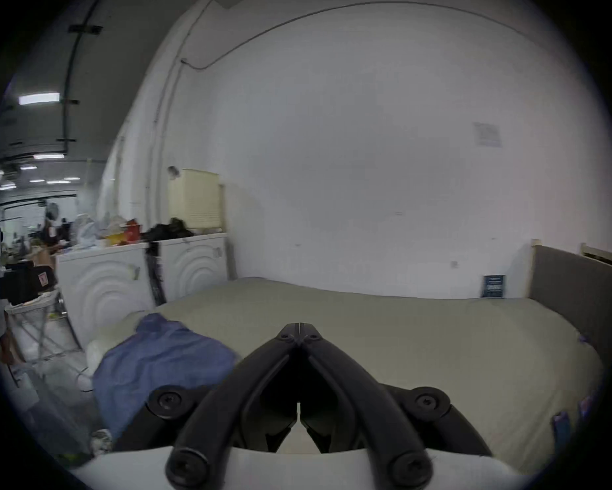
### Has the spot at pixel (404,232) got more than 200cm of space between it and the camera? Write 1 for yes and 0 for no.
0

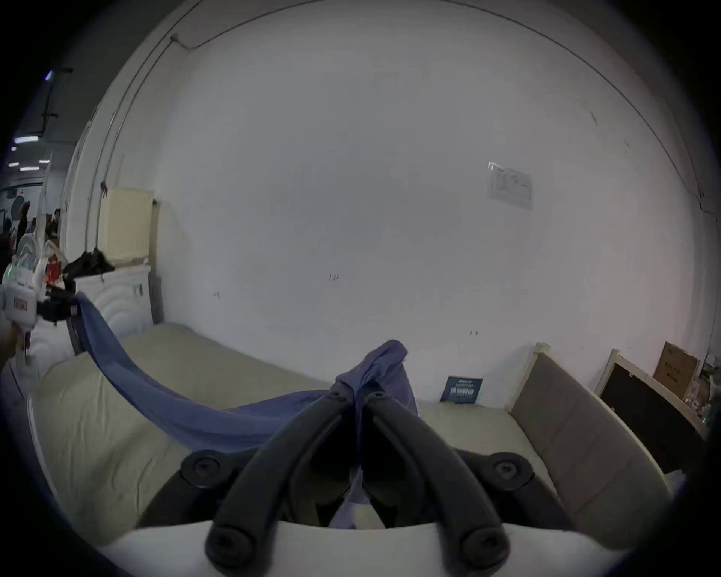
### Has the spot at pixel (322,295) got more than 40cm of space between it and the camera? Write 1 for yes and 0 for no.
1

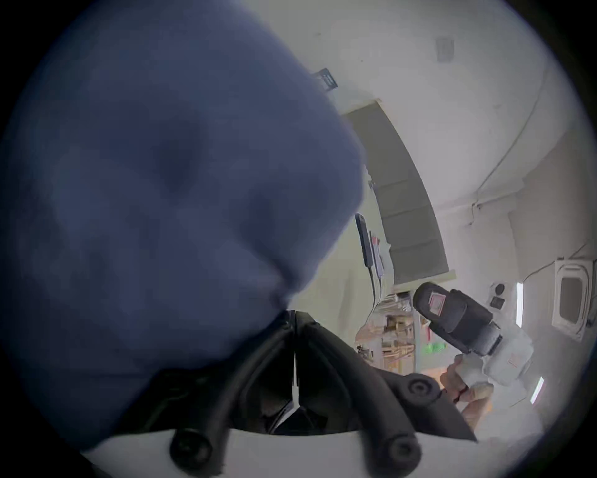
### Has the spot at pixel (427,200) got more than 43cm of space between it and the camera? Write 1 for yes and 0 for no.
1

